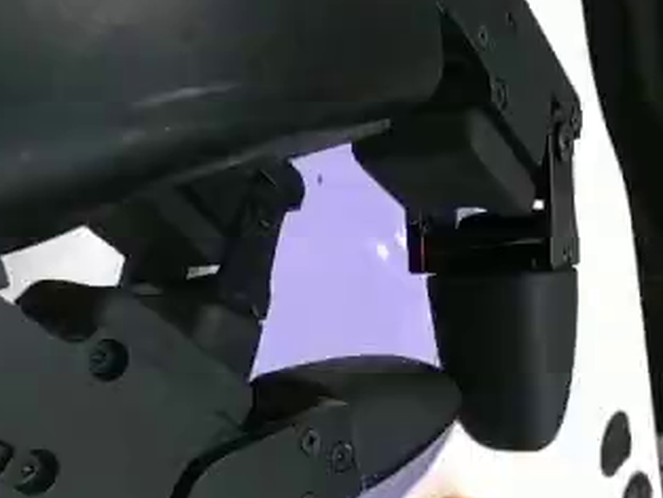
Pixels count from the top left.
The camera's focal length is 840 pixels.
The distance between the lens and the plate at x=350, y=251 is 411mm.
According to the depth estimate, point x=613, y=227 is 640mm from the camera.
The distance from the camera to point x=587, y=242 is 603mm.
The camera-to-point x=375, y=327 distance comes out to 430mm.
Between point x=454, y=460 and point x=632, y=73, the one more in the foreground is point x=454, y=460.
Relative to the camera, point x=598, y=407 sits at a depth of 647mm.
